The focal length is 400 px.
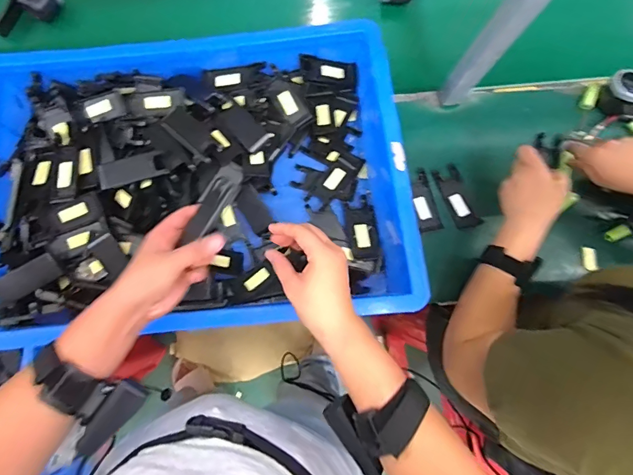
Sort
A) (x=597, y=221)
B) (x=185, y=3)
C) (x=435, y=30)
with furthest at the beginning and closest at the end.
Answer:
(x=185, y=3)
(x=435, y=30)
(x=597, y=221)

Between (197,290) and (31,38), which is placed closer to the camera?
(197,290)

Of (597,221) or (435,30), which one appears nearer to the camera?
(597,221)

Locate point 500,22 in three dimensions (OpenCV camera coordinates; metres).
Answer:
(0.222, -0.265, 0.489)

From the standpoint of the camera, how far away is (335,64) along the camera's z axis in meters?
0.64

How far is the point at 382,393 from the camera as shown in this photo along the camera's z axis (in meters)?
0.37

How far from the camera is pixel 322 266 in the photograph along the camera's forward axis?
0.40 m

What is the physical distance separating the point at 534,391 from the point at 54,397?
1.417ft

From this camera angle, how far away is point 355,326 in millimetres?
388

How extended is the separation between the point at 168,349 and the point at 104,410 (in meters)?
1.03

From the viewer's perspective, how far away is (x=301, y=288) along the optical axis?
0.40 m

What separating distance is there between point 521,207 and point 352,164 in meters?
0.25

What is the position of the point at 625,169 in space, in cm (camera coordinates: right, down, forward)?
(41.5, -9.7, 57.9)

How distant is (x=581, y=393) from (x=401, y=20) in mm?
678

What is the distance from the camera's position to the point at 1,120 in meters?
0.55

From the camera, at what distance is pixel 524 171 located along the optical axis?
1.922 feet

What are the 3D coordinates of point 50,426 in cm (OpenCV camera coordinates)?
(-23.1, 16.2, 34.9)

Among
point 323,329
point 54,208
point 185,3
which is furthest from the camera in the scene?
point 185,3

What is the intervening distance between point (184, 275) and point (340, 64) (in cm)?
43.2

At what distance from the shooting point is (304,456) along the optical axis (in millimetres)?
445

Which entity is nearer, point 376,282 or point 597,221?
point 376,282

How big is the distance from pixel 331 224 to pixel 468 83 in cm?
30.0

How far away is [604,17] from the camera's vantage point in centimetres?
82.4
